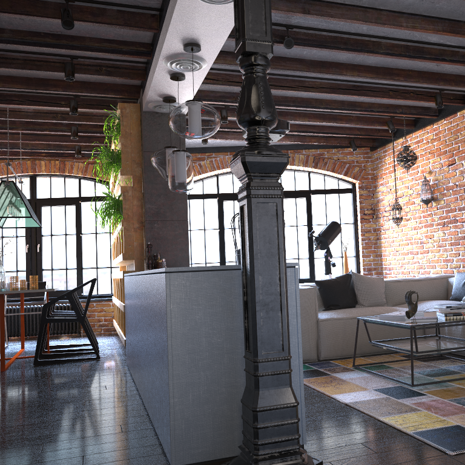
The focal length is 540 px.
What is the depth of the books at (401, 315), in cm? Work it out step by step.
Opposite edges: (378, 316), (424, 315)
Actual span: about 34.4 cm
Span in pixels = sqrt((424 - 378)^2 + (316 - 315)^2) = 46 px
Distance = focal length * actual span / span in pixels = 540 * 34.4 / 46 = 403.8 cm
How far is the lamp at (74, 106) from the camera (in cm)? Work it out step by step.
Opposite edges: (73, 97), (73, 115)
Actual span: about 18.7 cm
Span in pixels = 115 - 97 = 18 px
Distance = focal length * actual span / span in pixels = 540 * 18.7 / 18 = 561.0 cm
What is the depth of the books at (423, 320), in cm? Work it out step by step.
Opposite edges: (409, 320), (437, 319)
Actual span: about 19.3 cm
Span in pixels = sqrt((437 - 409)^2 + (320 - 319)^2) = 28 px
Distance = focal length * actual span / span in pixels = 540 * 19.3 / 28 = 372.2 cm
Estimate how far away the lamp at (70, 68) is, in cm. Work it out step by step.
Opposite edges: (71, 58), (71, 82)
Actual span: about 20.8 cm
Span in pixels = 82 - 58 = 24 px
Distance = focal length * actual span / span in pixels = 540 * 20.8 / 24 = 468.0 cm
